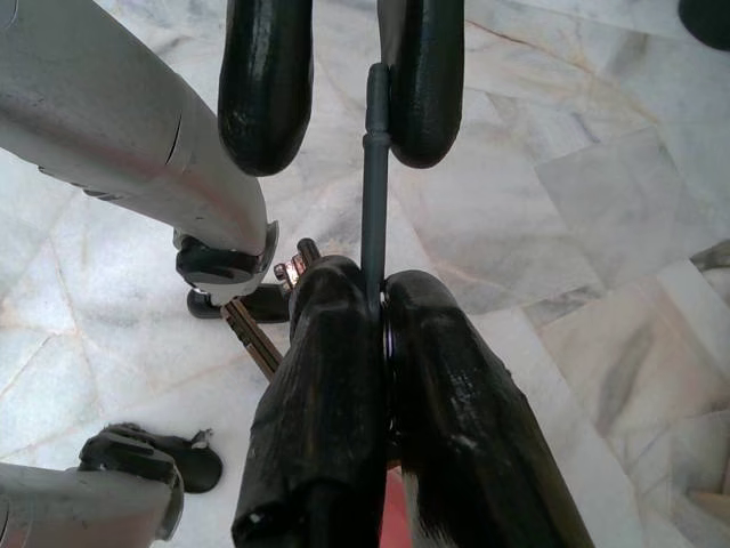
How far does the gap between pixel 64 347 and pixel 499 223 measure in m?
0.793

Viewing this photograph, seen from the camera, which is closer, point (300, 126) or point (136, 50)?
point (300, 126)

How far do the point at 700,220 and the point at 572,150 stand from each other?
1.037ft

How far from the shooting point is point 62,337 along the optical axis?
0.717m

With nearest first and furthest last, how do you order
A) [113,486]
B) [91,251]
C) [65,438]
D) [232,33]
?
[232,33] < [113,486] < [65,438] < [91,251]

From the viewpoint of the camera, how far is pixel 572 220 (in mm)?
949

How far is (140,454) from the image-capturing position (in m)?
0.400

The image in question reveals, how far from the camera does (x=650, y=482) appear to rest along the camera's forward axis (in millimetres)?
819

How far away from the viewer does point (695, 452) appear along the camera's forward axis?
0.848m

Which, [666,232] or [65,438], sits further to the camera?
[666,232]

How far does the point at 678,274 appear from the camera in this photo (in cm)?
94.7

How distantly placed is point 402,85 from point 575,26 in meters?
1.301

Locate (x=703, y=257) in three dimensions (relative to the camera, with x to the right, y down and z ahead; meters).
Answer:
(0.715, -0.024, 0.968)

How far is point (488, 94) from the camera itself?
102.8 cm

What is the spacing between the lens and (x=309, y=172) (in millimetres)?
883

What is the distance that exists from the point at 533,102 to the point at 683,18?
55.1cm

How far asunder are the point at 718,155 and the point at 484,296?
69.5 centimetres

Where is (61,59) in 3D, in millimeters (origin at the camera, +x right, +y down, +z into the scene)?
(-132, -91, 200)

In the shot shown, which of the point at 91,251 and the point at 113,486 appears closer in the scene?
the point at 113,486

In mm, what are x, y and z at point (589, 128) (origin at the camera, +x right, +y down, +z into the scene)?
(506, -316, 1035)

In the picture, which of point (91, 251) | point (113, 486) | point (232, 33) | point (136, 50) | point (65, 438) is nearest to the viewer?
point (232, 33)

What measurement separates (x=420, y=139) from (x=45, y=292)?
0.832 m

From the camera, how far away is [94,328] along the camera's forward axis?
72.7cm
